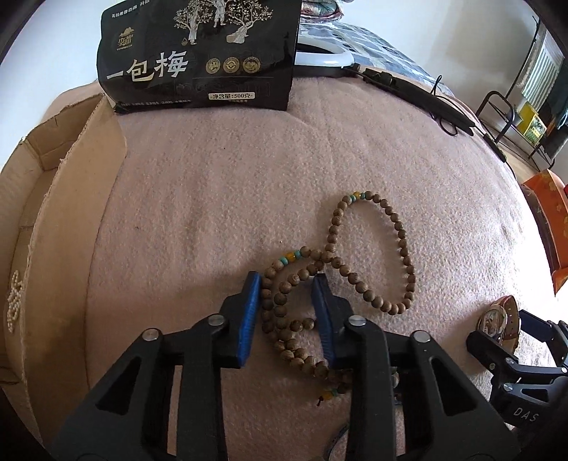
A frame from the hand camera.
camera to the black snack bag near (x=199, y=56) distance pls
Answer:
153 mm
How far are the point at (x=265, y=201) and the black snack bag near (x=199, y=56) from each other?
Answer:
163 mm
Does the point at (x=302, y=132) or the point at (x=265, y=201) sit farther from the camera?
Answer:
the point at (x=302, y=132)
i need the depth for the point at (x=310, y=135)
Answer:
183 mm
